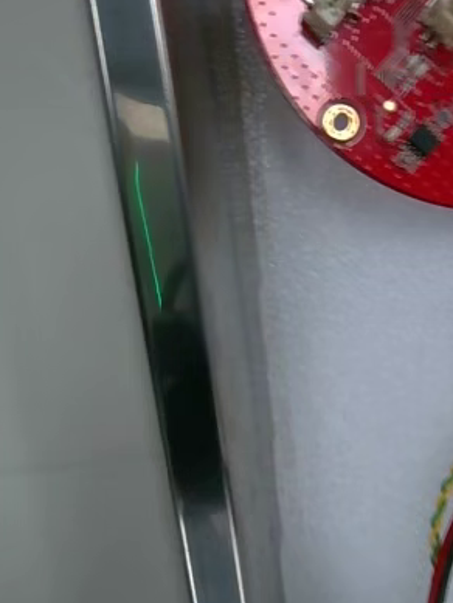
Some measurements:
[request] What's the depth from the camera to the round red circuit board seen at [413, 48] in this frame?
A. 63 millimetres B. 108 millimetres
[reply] B. 108 millimetres
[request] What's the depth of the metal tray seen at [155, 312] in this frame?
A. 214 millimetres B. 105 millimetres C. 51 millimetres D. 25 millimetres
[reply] B. 105 millimetres
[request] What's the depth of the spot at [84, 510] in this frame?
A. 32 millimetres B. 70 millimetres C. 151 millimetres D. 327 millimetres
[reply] C. 151 millimetres
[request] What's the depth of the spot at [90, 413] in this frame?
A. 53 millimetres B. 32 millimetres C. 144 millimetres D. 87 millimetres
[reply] C. 144 millimetres
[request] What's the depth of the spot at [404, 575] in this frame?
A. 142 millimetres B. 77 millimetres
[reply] A. 142 millimetres
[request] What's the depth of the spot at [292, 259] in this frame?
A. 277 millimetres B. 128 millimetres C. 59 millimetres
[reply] B. 128 millimetres
